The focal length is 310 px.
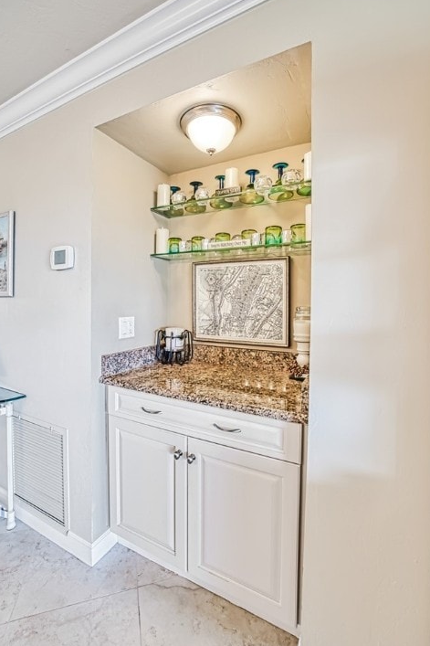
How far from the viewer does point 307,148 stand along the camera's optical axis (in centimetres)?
171

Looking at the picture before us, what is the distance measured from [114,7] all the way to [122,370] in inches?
61.6

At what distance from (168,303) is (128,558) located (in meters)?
1.48

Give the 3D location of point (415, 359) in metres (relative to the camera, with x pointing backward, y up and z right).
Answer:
(-0.87, -0.10, 0.57)

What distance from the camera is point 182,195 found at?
5.99 feet

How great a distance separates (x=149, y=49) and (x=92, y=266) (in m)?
0.96

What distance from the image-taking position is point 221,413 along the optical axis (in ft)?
4.10

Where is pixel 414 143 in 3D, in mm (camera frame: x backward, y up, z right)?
(-868, 496, 554)

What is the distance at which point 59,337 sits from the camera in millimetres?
1635

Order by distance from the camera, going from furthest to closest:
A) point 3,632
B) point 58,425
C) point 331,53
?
point 58,425, point 3,632, point 331,53

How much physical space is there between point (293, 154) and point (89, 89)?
1098 mm

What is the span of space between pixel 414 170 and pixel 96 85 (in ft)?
4.84

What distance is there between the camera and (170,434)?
4.54 ft

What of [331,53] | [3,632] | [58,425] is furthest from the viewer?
[58,425]

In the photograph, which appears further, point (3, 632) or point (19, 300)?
point (19, 300)

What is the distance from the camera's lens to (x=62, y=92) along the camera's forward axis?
1.57 m

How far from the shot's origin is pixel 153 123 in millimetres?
1516

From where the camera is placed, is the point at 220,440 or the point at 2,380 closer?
the point at 220,440

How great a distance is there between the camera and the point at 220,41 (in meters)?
1.19

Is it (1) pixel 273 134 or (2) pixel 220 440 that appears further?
(1) pixel 273 134

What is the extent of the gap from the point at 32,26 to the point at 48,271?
3.40 ft

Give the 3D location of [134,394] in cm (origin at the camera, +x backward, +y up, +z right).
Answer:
(-149, -35, -40)

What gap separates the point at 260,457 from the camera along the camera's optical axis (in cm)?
117
